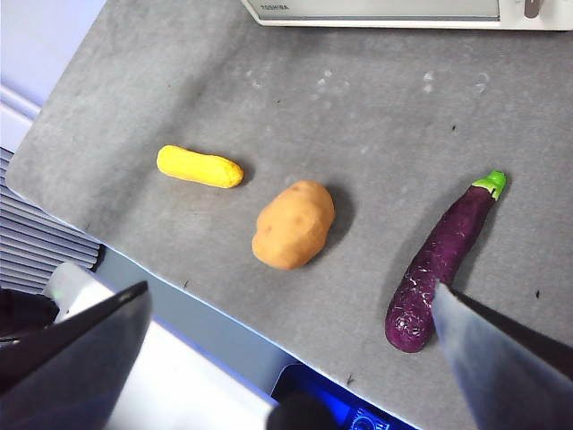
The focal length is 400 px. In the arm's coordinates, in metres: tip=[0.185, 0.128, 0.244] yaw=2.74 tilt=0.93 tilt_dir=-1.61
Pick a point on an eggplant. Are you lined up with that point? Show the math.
Eggplant: at (408, 326)
Going straight down, the gripper lands at: (415, 370)
Gap right in the image ≈ 0.004 m
Gap up in the image ≈ 0.027 m
Image right, in the arm's axes = (cos(yaw), sin(yaw)) = (cos(2.74), sin(2.74)) = (-0.920, 0.391)
Image up, in the arm's axes = (-sin(yaw), cos(yaw)) = (-0.391, -0.920)
Move = gap right × image right + gap up × image up = 0.004 × (-0.920, 0.391) + 0.027 × (-0.391, -0.920) = (-0.014, -0.023) m
Goal = tip + move = (0.185, 0.128) + (-0.014, -0.023) = (0.171, 0.105) m
Length of the move = √((-0.014)² + (-0.023)²) = 0.027 m
Lined up (within 0.02 m)? 0.027 ≥ 0.02, so no
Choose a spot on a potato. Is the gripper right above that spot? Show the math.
Potato: at (293, 226)
Going straight down, the gripper lands at: (415, 370)
Gap right in the image ≈ -0.083 m
Gap up in the image ≈ 0.118 m
Image right, in the arm's axes = (cos(yaw), sin(yaw)) = (cos(2.74), sin(2.74)) = (-0.920, 0.391)
Image up, in the arm's axes = (-sin(yaw), cos(yaw)) = (-0.391, -0.920)
Move = gap right × image right + gap up × image up = -0.083 × (-0.920, 0.391) + 0.118 × (-0.391, -0.920) = (0.030, -0.141) m
Goal = tip + move = (0.185, 0.128) + (0.030, -0.141) = (0.215, -0.013) m
Length of the move = √(0.030² + (-0.141)²) = 0.144 m
Lined up (within 0.02 m)? 0.144 ≥ 0.02, so no
